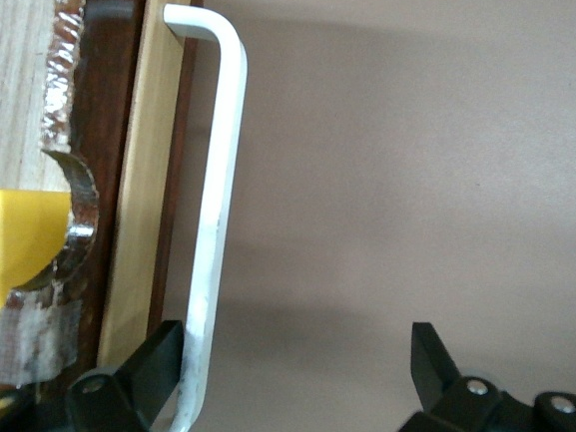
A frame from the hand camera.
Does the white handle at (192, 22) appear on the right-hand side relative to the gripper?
nope
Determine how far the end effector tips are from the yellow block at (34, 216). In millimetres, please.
108
